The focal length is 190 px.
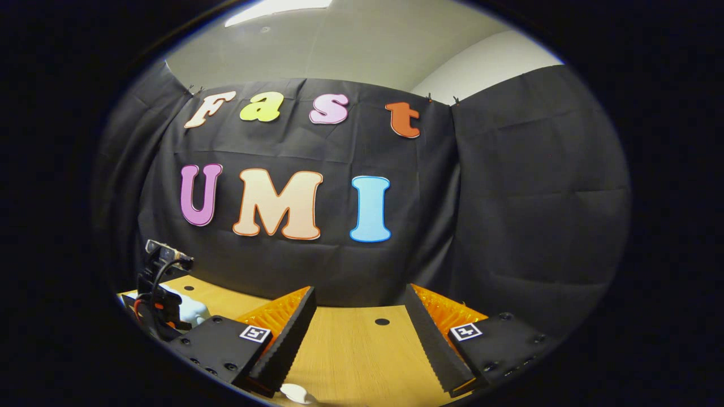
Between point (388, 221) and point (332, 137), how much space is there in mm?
515

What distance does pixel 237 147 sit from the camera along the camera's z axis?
0.67m

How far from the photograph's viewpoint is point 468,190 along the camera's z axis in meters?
0.84

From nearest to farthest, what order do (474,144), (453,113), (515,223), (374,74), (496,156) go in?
1. (515,223)
2. (496,156)
3. (474,144)
4. (453,113)
5. (374,74)

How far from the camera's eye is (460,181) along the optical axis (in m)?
0.91

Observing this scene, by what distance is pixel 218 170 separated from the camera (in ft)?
2.02

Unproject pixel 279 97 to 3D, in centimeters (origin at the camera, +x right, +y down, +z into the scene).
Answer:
(-46.4, -70.7, 76.1)

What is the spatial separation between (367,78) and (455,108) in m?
1.69

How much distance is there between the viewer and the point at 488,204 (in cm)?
71.5

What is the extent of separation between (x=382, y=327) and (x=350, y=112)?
3.740ft

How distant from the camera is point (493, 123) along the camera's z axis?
0.69 meters

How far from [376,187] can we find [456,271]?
0.63m

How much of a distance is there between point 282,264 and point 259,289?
19.9 cm

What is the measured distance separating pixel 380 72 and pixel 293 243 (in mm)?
2524

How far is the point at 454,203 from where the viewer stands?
2.893 feet

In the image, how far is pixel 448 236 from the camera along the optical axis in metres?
0.86

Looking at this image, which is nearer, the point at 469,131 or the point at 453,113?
the point at 469,131

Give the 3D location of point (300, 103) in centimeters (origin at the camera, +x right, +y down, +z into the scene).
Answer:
(-33.7, -64.2, 78.9)

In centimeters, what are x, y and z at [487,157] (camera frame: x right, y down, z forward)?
(64.4, -29.7, 73.8)

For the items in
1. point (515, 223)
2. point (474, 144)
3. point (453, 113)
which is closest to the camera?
point (515, 223)

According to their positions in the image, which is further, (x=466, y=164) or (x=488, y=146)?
(x=466, y=164)

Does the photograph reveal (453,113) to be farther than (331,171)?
Yes

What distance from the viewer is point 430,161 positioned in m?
0.88
